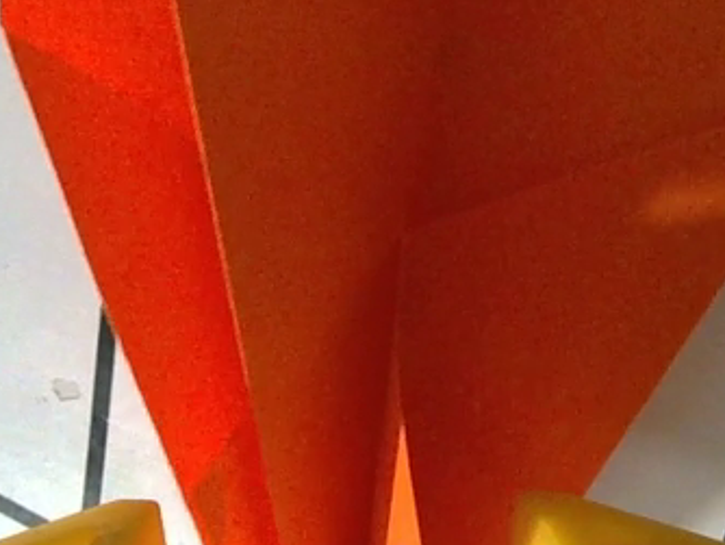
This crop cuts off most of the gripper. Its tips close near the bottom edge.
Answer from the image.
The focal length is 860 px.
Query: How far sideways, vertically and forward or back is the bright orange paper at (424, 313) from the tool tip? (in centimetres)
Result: Estimate: 1.0 centimeters to the right, 2.2 centimeters up and 1.2 centimeters forward.
